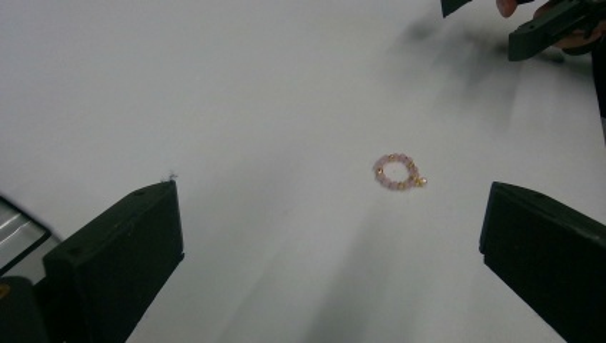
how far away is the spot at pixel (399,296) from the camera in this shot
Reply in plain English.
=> I'd estimate 147 millimetres.
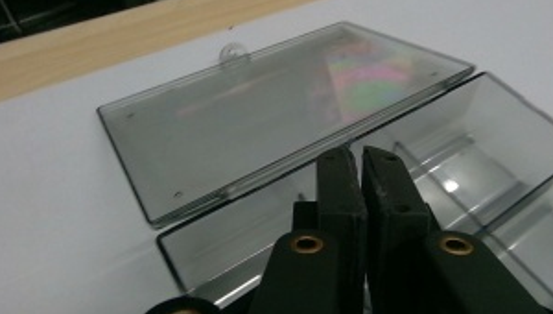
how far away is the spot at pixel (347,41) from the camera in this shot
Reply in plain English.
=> I'd estimate 291 millimetres.
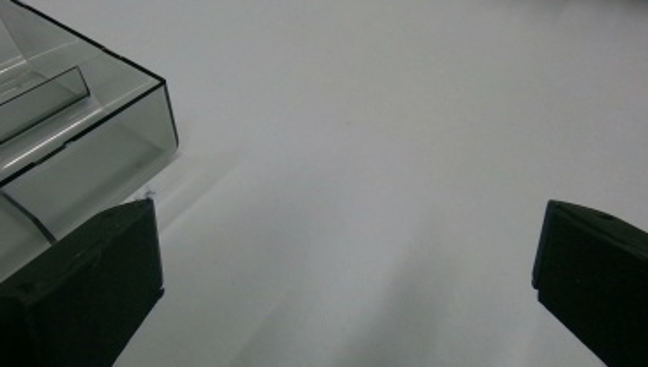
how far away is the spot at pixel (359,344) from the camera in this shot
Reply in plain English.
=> I'd estimate 138 millimetres.
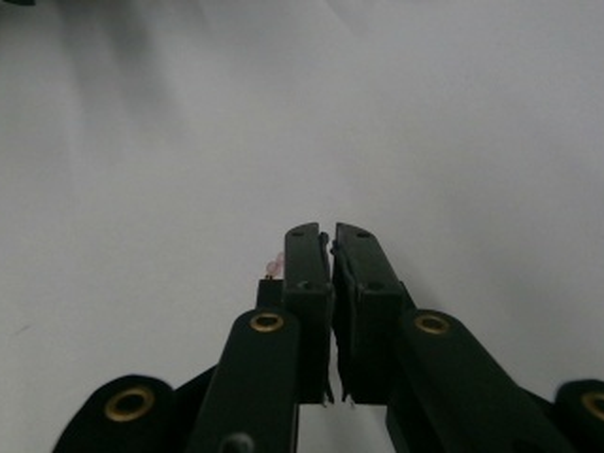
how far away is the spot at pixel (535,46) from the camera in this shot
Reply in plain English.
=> I'd estimate 170 millimetres.
